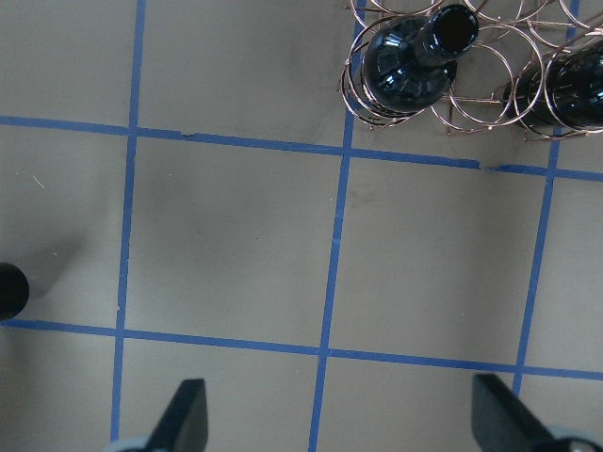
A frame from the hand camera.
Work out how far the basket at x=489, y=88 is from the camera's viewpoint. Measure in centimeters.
49.1cm
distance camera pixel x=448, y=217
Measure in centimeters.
50.7cm
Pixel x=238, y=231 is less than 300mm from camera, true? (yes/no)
No
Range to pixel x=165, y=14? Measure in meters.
0.480m
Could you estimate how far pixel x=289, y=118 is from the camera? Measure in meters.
0.493m
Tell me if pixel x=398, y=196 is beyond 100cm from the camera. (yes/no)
No
